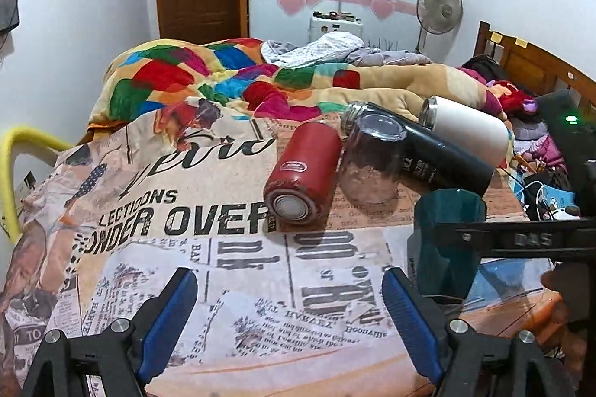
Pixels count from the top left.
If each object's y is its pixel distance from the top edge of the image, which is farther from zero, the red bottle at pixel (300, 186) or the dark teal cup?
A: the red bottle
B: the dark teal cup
B
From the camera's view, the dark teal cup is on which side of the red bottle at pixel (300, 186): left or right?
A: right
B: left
A
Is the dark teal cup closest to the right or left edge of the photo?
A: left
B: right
B
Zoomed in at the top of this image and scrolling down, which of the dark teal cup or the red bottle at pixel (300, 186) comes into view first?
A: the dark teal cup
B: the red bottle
B
